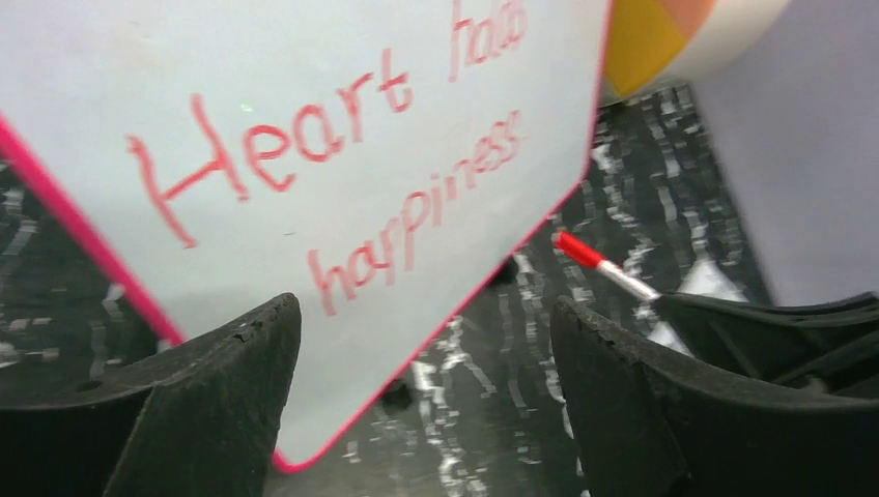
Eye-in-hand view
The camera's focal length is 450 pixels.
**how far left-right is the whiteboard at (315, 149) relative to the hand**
left: 0.051 m

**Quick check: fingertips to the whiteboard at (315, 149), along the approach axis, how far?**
0.087 m

